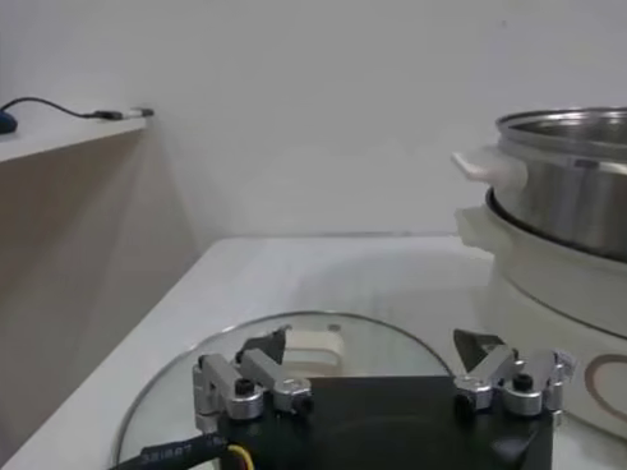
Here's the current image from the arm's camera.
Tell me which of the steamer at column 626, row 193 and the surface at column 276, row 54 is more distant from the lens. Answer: The surface at column 276, row 54.
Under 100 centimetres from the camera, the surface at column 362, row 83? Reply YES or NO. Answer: YES.
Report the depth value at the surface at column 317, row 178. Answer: 69.9 centimetres.
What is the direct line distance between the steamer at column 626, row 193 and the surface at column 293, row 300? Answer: 38.0 centimetres.
